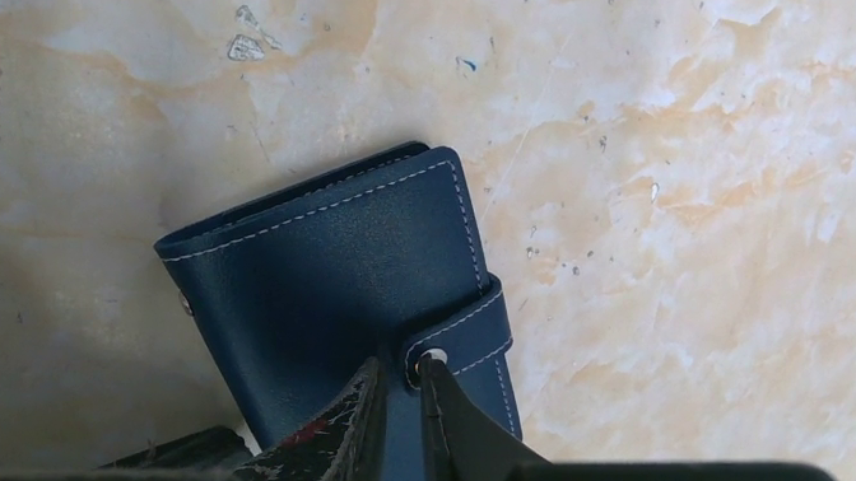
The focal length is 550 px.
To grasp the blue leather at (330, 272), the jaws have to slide left.
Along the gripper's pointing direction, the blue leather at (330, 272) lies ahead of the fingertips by 1.4cm.
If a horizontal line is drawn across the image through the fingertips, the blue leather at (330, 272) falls above it.
